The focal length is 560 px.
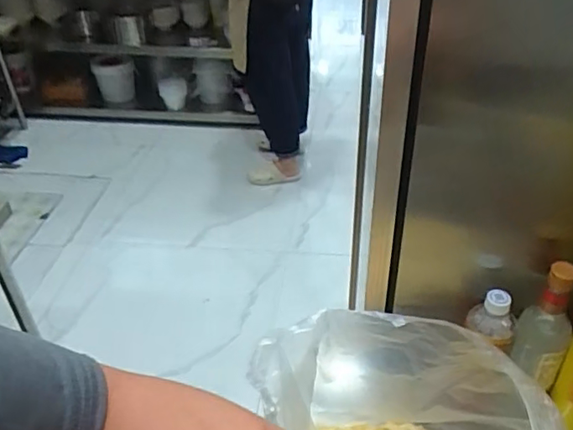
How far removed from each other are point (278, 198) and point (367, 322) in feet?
6.607

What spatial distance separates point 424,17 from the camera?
0.481m

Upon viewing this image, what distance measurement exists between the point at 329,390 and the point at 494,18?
2.403 ft

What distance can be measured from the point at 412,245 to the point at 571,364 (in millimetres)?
285

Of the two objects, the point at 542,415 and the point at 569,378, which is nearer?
the point at 542,415

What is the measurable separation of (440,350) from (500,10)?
0.704 meters

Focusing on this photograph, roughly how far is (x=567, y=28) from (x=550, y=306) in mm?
716

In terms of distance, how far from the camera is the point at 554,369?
2.276 feet

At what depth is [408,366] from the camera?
1.875 ft

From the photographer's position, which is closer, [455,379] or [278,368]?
[278,368]

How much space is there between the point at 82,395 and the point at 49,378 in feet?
0.078

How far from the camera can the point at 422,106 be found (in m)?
1.117

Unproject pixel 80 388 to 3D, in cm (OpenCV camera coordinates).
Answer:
(-11.6, 9.9, 32.8)

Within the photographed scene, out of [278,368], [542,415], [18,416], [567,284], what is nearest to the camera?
[18,416]

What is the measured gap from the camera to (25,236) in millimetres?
2686

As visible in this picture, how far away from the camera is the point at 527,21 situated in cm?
105.2

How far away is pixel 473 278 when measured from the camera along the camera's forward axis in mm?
760

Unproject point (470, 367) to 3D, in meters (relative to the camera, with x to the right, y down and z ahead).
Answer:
(0.184, 0.153, 0.548)

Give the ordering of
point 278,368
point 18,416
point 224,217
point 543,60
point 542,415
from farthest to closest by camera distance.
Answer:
point 224,217 > point 543,60 > point 278,368 > point 542,415 > point 18,416

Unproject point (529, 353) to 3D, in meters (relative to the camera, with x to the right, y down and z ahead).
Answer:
(0.308, 0.175, 0.687)

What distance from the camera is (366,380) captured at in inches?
23.91

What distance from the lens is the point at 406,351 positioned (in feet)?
1.836

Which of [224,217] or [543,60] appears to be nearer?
[543,60]
